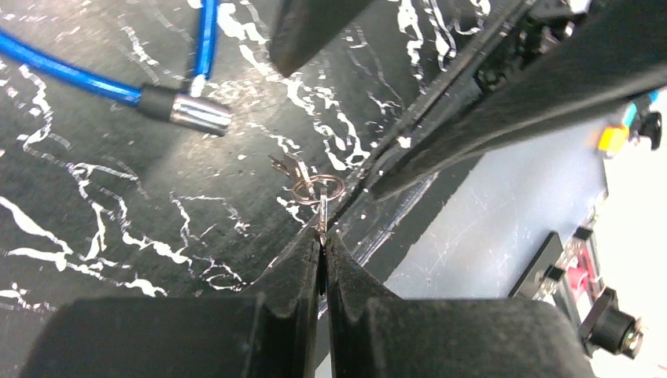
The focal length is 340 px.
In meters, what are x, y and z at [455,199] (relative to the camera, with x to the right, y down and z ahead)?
(0.173, 0.010, 0.458)

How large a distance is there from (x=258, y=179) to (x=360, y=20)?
174 mm

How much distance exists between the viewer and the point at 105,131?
23.1cm

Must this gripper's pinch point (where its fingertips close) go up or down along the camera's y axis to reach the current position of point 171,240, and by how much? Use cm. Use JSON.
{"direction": "down", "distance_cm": 2.1}

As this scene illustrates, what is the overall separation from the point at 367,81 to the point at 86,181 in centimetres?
25.1

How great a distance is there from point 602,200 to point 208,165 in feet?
2.768

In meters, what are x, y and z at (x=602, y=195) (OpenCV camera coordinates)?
(0.598, 0.007, 0.731)

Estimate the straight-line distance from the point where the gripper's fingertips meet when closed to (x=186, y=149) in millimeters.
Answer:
163

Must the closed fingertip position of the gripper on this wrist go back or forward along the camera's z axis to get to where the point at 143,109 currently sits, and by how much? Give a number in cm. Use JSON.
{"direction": "forward", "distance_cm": 7.6}

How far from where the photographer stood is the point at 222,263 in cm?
30.4

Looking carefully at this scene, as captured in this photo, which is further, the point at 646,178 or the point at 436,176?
the point at 646,178

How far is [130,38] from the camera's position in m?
0.224

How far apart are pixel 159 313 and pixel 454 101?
43.0 cm

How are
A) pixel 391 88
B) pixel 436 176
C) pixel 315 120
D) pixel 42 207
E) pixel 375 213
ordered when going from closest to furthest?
pixel 42 207
pixel 315 120
pixel 391 88
pixel 375 213
pixel 436 176

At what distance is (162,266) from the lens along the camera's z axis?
0.276 m

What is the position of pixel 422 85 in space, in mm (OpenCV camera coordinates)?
(105, -117, 373)

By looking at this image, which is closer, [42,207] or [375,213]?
[42,207]

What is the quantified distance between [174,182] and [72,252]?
8.4cm

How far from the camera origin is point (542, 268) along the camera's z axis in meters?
0.649

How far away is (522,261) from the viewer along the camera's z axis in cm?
61.4

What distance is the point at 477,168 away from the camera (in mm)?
467

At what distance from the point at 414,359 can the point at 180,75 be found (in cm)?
26.4

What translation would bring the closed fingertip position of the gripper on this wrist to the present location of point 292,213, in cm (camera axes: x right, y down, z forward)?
(-3.1, 0.3, 18.1)

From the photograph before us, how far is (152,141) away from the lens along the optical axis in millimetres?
248

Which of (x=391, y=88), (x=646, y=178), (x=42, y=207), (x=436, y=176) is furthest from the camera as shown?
(x=646, y=178)

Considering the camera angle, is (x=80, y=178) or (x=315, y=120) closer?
(x=80, y=178)

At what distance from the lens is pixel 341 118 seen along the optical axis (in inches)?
12.98
